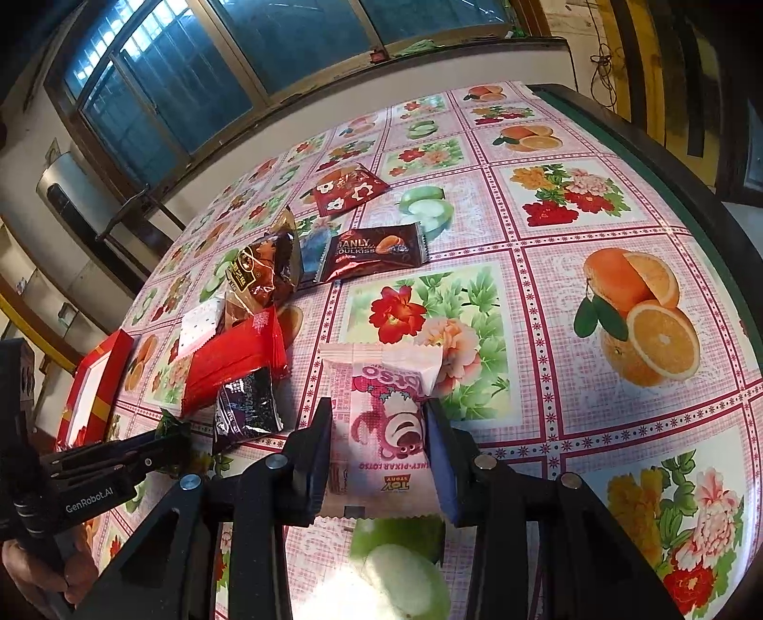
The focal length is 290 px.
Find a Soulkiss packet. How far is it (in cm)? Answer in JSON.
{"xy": [375, 253], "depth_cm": 19.4}
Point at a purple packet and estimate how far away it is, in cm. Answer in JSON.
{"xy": [246, 406], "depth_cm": 15.3}
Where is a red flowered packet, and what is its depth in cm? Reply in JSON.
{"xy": [348, 191], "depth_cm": 26.3}
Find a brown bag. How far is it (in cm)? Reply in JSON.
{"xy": [265, 272], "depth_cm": 19.7}
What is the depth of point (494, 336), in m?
0.137
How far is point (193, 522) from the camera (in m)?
0.047
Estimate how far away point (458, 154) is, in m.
0.265
